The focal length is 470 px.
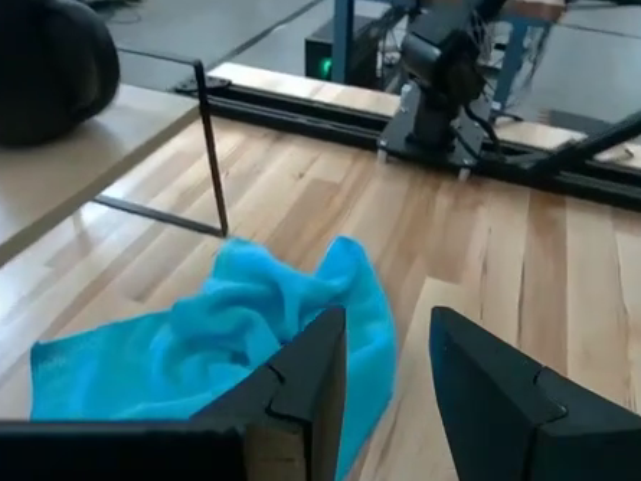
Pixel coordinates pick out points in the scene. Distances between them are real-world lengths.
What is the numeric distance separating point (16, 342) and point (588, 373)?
46.5 centimetres

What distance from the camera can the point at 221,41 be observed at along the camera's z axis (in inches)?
144.79

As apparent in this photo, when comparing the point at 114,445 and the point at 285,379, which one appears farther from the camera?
the point at 285,379

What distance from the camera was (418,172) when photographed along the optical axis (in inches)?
23.40

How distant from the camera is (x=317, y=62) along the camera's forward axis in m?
2.262

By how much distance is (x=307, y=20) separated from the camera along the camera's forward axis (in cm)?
415.8

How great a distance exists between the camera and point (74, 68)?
12.09 inches

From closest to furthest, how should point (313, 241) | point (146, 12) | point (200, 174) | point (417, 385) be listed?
point (417, 385), point (313, 241), point (200, 174), point (146, 12)

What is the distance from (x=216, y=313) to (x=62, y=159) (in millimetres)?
150

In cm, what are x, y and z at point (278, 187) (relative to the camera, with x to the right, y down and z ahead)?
(-4.8, -6.2, 56.2)

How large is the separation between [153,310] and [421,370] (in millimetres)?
235

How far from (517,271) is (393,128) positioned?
0.881 feet

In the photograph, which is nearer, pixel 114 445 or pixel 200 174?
pixel 114 445

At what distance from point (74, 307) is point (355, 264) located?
247 mm

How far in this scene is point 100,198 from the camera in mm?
535

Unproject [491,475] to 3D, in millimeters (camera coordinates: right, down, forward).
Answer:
(27, 37, 71)

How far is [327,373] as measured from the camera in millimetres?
72

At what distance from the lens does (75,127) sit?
1.124 feet

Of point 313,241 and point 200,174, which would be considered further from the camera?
point 200,174

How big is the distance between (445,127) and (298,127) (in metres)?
0.204

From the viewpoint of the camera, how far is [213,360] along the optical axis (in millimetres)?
359

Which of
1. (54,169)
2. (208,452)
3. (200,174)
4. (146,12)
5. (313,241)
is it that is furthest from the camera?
(146,12)

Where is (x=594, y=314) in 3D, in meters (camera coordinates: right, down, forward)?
(0.254, 0.069, 0.413)
